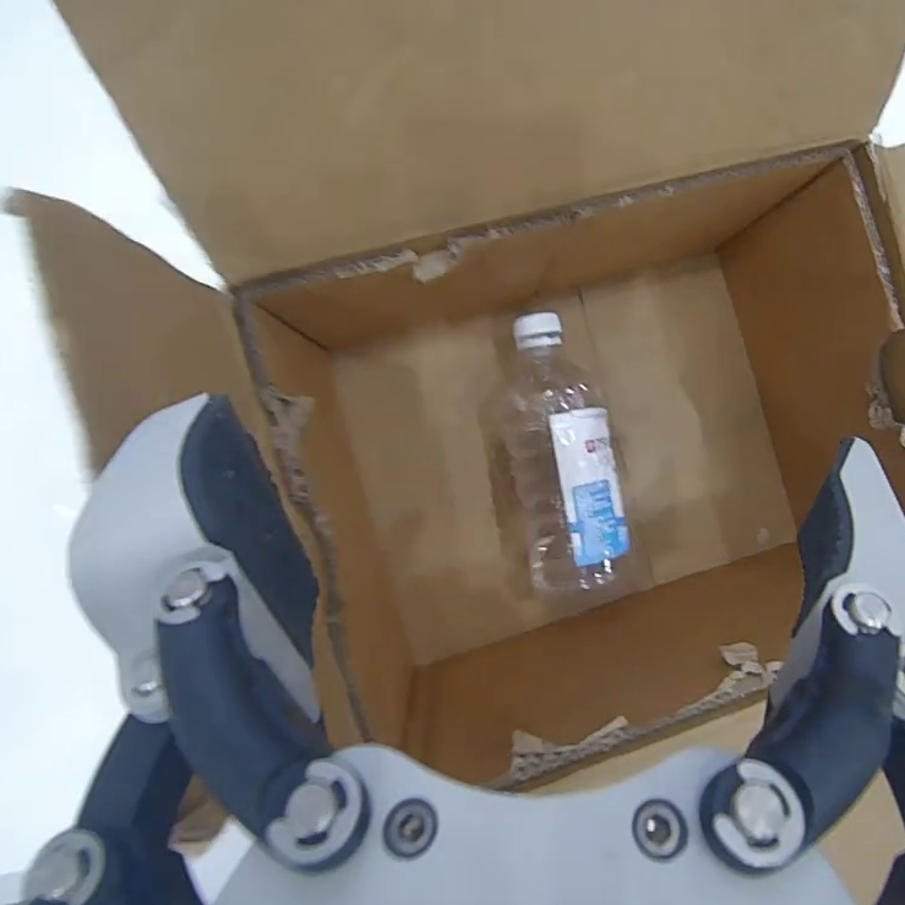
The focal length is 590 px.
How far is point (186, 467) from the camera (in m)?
0.090
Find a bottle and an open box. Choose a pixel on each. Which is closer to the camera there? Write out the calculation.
Bottle: pixel (572, 461), depth: about 34.2 cm
Open box: pixel (500, 72), depth: about 20.6 cm
Compare the depths: 20.6 < 34.2
Closer: open box
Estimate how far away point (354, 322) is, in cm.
33.0
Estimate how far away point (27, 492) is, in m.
0.361
